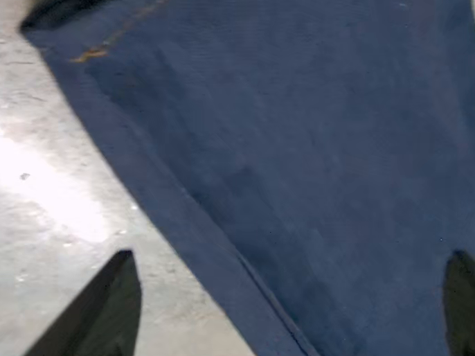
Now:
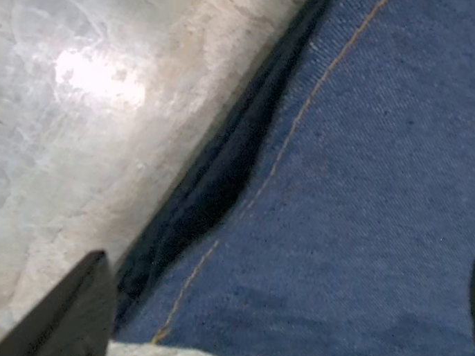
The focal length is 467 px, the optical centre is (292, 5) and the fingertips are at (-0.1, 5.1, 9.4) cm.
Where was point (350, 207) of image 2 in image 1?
[273, 25]
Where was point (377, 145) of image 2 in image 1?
out of view
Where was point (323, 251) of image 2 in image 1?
[235, 58]
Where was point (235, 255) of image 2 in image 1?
[180, 18]
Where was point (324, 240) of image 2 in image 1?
[242, 46]
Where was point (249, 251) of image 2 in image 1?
[191, 20]
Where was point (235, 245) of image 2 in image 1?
[185, 7]
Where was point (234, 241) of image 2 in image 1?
[186, 2]
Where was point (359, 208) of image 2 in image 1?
[277, 31]
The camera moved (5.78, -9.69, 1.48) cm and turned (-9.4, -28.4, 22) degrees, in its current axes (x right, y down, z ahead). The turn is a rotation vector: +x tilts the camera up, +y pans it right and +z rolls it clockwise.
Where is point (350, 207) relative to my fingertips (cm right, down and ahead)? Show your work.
Same point in image 1: (273, 25)
Lens distortion: small
Corrected for the turn = (273, 25) rotated by (9.4, 28.4, -22) degrees = (510, -96)
Parallax in y = -96 - 207 = -303 px
Pixels from centre = -96 - 5 = -101 px
Depth = (focal length · move down - pixels from centre · move ahead) / parallax = (467 · (-9.69) - (-101) · 1.48) / (-303) = (-4525.23 - (-149.48)) / (-303) = -4375.75 / (-303) = 14.4 cm
Right of the camera ≈ 1.8 cm
Down from the camera ≈ 5.9 cm
From the fingertips = (right, down, depth) - fingertips = (1.8, 5.9, 14.4) - (-0.1, 5.1, 9.4) = (1.9, 0.8, 5.0) cm
If I closed now, would that point be between the fingertips? no
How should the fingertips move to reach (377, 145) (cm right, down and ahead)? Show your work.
Same point in image 1: out of view, so can't triangulate
Depth ≈ 14.2 cm
Right of the camera ≈ 2.6 cm
Down from the camera ≈ 4.0 cm
From the fingertips = (right, down, depth) - fingertips = (2.6, 4.0, 14.2) - (-0.1, 5.1, 9.4) = (2.7, -1.1, 4.8) cm
If I closed now, would that point be between the fingertips? no
